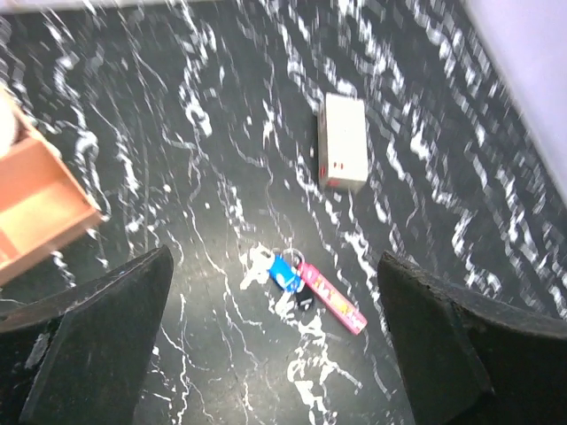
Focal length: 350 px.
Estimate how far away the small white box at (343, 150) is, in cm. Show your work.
Physical size ~ 12.0 cm
Opposite edges: (343, 96), (343, 188)
Size in pixels = 188 - 96 = 92 px
Depth = focal length * physical size / size in pixels = 350 * 12.0 / 92 = 45.7 cm
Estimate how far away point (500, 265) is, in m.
0.495
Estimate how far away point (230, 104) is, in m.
0.443
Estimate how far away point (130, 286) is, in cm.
10.8
